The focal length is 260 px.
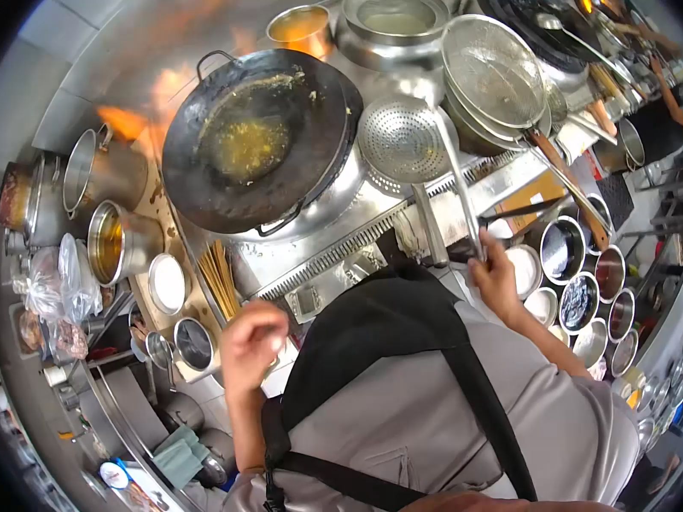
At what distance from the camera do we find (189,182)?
499 mm

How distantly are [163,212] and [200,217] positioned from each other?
300mm

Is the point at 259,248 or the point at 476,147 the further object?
the point at 259,248

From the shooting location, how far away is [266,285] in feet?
2.26

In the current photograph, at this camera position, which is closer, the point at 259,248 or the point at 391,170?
the point at 391,170

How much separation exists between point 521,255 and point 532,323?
0.731 ft

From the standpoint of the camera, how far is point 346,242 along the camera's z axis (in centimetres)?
66.2

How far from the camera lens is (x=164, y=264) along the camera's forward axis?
0.61 metres

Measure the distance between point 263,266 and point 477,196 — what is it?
584 millimetres

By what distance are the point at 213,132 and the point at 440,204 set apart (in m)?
0.58

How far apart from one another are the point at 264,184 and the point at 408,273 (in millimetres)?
377

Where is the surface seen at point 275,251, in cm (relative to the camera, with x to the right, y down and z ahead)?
(-17.7, -1.3, 68.8)

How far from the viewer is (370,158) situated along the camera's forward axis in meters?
0.57

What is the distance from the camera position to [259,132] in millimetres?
562

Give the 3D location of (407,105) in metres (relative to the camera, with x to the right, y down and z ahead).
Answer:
(0.164, -0.381, 0.563)

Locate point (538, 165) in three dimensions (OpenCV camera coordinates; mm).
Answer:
(552, -257, 548)

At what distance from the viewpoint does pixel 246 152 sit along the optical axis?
22.31 inches

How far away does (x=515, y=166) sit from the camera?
1.820ft

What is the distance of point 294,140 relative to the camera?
1.801ft

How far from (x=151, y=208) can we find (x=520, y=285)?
3.625 feet
